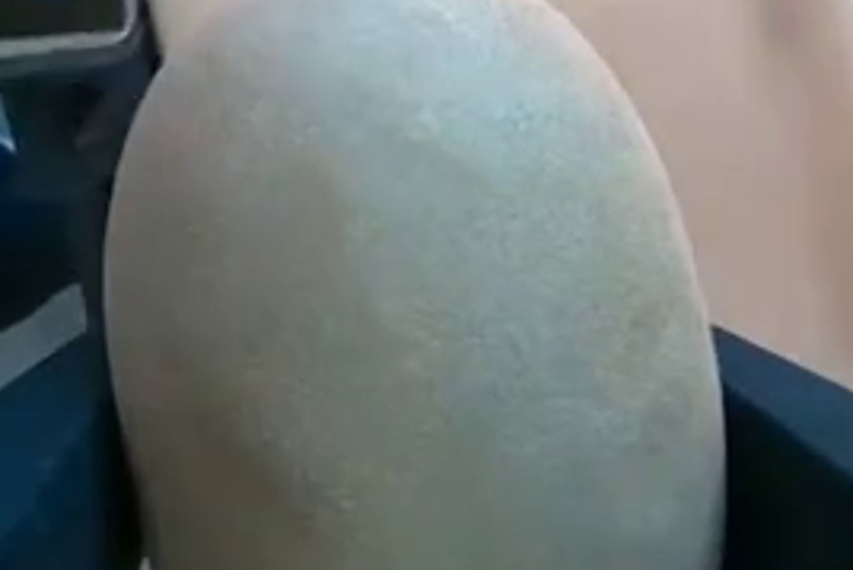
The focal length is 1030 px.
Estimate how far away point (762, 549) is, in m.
0.078
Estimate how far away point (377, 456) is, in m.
0.071
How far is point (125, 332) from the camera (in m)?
0.080
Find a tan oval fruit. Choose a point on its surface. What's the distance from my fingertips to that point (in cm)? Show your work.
Where the fingertips would meet: pixel (409, 336), depth ≈ 10.9 cm
Tan oval fruit: pixel (402, 339), depth ≈ 7.2 cm
Forward = object depth - fingertip depth = 7.2 - 10.9 = -3.7 cm
Right of the fingertips ≈ -0.4 cm
Down from the fingertips ≈ -0.6 cm
Distance = √(forward² + right² + down²) = √((-3.7)² + (-0.4)² + (-0.6)²) = 3.8 cm
